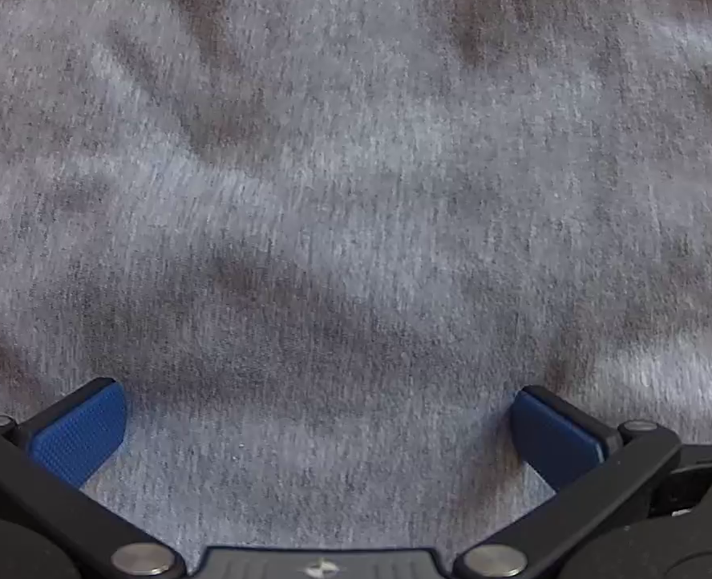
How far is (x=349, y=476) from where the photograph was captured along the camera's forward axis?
142mm

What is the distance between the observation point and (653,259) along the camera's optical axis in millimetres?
153

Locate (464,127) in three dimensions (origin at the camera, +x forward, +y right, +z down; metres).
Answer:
(0.161, 0.031, -0.045)

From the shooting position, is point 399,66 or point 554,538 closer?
point 554,538

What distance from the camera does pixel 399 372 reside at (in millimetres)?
147

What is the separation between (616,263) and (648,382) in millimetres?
33

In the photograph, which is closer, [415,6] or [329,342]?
[329,342]

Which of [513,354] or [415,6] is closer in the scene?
[513,354]

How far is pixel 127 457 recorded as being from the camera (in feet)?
0.463

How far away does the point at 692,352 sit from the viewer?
0.483ft

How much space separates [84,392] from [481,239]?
0.103m

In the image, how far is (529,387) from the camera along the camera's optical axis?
13.9 centimetres

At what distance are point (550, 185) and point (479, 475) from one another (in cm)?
7.9

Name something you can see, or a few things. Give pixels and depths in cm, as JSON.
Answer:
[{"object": "flat grey cloth", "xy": [342, 196], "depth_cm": 15.4}]

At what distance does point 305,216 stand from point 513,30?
0.285ft

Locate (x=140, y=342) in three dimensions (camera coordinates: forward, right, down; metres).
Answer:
(0.145, -0.054, 0.014)

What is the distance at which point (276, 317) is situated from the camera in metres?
0.148

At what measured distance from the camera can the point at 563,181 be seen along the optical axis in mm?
157
